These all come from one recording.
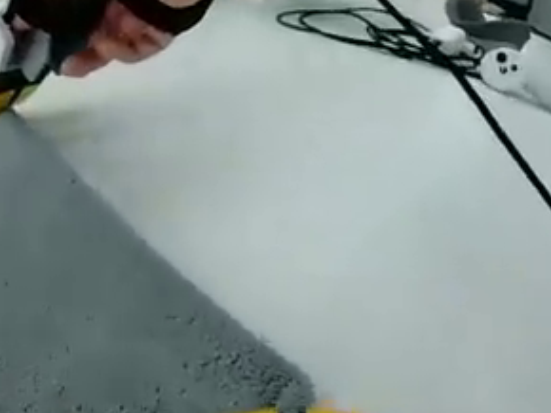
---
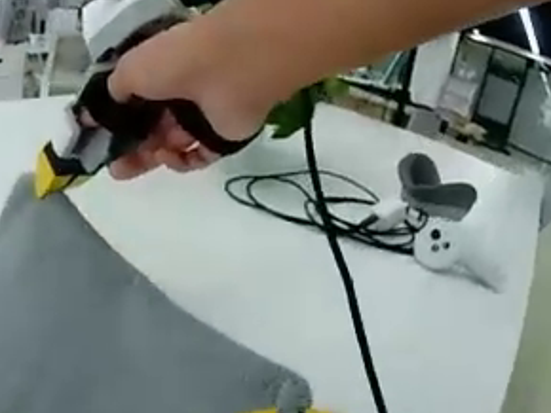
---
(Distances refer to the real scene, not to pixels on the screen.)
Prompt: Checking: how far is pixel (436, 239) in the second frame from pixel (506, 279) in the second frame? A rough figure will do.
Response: Approx. 144 millimetres

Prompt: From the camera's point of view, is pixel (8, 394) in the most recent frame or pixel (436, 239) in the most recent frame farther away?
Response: Pixel (436, 239) in the most recent frame

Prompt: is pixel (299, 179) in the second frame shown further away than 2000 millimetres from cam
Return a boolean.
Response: False

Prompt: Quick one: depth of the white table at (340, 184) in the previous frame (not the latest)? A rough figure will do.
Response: Approx. 232 millimetres

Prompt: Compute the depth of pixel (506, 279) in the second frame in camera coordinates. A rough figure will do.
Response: Approx. 526 millimetres

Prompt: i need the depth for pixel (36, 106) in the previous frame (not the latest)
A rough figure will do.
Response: Approx. 275 millimetres

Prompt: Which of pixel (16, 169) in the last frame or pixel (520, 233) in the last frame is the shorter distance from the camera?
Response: Pixel (16, 169) in the last frame

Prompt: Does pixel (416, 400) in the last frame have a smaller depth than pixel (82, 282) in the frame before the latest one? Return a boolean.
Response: False

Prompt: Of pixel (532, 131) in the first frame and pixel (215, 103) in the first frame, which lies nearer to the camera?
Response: Pixel (215, 103) in the first frame

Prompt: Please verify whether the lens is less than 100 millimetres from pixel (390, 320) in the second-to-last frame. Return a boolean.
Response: False

